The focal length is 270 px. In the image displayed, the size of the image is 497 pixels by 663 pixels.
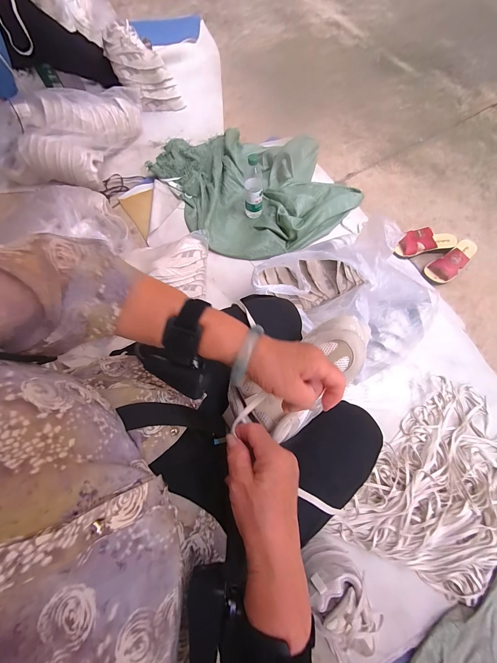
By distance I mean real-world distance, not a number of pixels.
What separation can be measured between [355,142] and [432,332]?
2.993 ft

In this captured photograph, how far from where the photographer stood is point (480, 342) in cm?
88.6

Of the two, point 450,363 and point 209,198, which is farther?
point 209,198

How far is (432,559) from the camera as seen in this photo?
2.144ft

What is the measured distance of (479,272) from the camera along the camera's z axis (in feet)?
3.145

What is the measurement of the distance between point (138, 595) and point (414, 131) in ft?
5.540

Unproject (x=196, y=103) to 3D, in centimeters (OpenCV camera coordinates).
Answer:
(-24.7, -107.4, 127.4)

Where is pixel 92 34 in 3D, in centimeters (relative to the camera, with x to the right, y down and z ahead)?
(-68.8, -131.3, 119.6)

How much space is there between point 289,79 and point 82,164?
113.6 cm

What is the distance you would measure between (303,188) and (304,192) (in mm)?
26

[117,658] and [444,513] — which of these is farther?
[444,513]

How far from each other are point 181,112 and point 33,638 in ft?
5.242

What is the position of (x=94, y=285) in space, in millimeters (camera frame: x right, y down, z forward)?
(-135, -40, 238)

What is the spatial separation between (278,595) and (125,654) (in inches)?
3.88

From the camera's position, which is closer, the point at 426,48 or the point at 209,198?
the point at 209,198

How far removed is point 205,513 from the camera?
27.8 centimetres

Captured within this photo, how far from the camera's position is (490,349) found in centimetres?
87.8

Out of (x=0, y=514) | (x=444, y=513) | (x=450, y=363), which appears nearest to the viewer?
(x=0, y=514)

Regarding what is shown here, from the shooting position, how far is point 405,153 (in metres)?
1.170

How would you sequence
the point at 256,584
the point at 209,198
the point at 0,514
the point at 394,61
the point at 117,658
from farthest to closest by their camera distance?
the point at 394,61
the point at 209,198
the point at 256,584
the point at 117,658
the point at 0,514

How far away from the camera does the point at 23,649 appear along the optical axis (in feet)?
0.418

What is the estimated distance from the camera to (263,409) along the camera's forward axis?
36.7cm

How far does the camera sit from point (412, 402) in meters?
0.799
